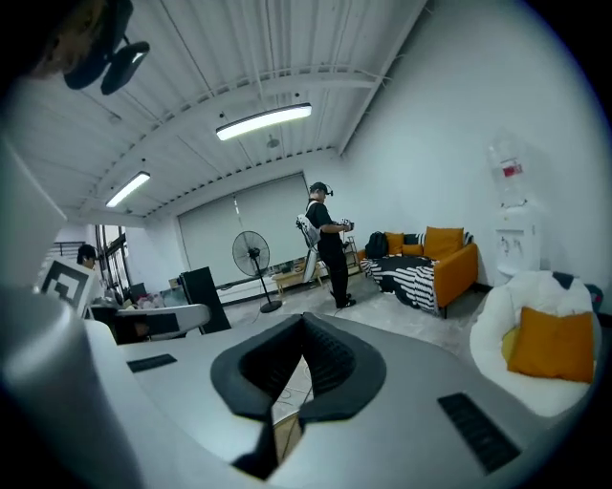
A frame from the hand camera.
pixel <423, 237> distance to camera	156.6 centimeters.
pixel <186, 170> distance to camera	208.6 centimeters.
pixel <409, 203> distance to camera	169.1 centimeters.
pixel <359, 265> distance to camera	283.4 centimeters.
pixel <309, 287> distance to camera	284.7 centimeters.
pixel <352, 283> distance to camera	244.9 centimeters.
